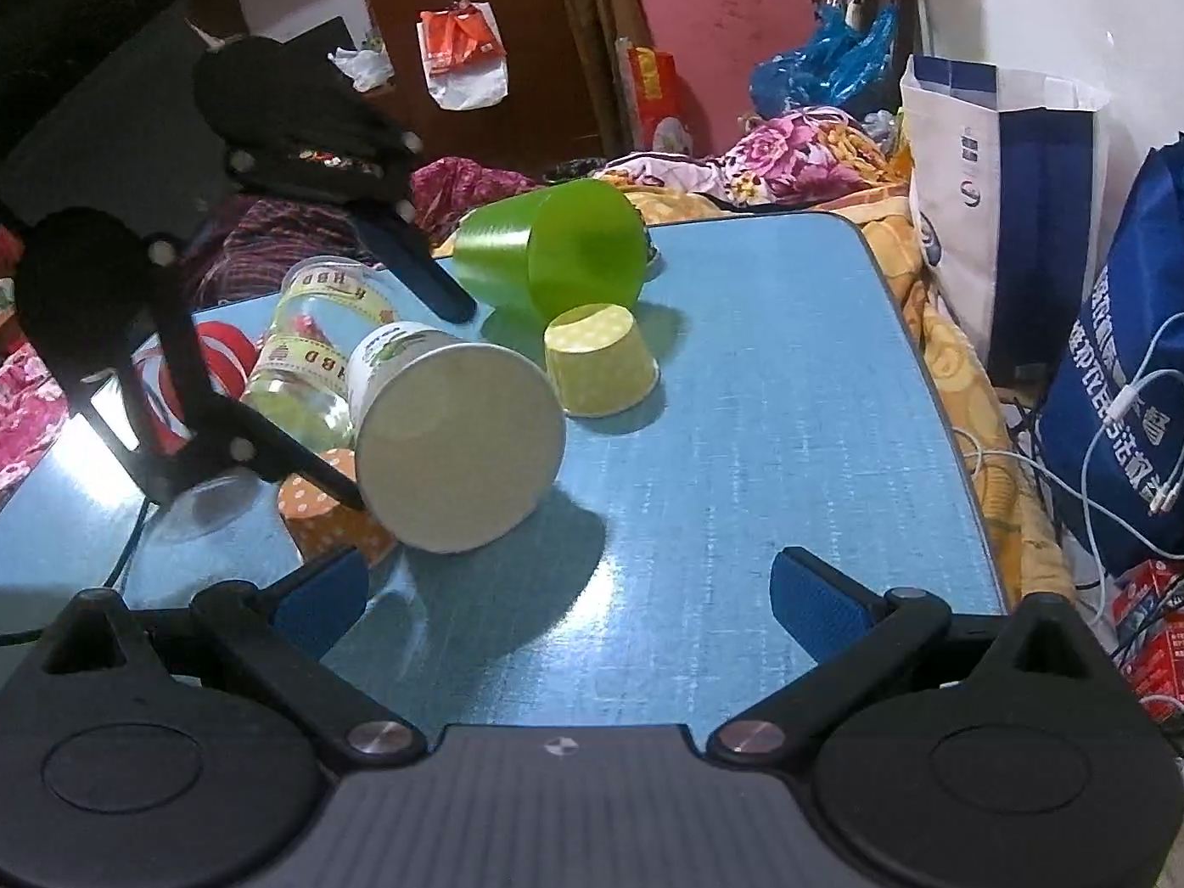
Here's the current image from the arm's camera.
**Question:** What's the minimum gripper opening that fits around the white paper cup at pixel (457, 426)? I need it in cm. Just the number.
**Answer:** 6.7

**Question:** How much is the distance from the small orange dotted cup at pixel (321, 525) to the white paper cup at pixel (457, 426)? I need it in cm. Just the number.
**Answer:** 6.6

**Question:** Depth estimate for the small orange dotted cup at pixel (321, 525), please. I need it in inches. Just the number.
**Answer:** 8.2

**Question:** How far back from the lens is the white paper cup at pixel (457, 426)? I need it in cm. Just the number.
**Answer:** 19.3

